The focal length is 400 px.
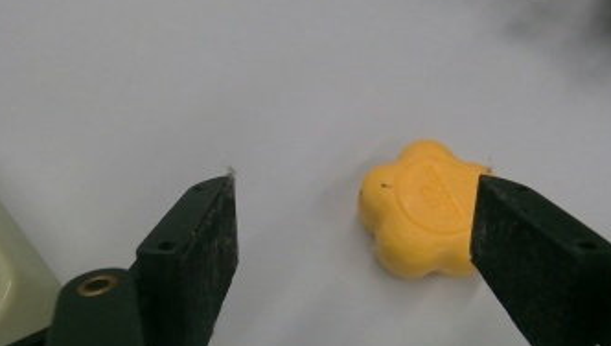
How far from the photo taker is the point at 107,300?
63 mm

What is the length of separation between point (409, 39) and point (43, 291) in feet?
0.82

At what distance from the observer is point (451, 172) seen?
17.9 cm

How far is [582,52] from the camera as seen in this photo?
0.27 meters

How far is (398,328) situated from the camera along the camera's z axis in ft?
0.58

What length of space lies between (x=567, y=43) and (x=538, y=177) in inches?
4.64

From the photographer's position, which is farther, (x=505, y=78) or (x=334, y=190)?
(x=505, y=78)

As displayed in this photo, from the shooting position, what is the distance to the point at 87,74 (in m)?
0.26

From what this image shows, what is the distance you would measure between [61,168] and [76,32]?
0.11 metres

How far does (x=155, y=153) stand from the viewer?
224 mm

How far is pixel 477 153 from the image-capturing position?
225 millimetres

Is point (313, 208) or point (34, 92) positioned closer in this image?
point (313, 208)

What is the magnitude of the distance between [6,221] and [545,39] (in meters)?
0.34

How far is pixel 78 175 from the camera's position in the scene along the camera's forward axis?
8.52 inches

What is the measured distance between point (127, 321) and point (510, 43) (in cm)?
29.1

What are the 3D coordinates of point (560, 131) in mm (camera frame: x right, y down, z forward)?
(151, -25, 233)

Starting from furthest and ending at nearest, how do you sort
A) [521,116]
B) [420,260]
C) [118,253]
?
[521,116], [118,253], [420,260]

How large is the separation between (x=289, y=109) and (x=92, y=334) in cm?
19.6

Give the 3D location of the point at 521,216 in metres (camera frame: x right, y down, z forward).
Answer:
(0.045, 0.009, 0.081)

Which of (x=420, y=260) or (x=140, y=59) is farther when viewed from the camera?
(x=140, y=59)

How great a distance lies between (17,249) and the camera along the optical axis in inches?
6.83

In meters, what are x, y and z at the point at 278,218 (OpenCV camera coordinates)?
(-0.013, 0.023, 0.205)

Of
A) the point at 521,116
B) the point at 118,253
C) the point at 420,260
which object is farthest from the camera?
the point at 521,116
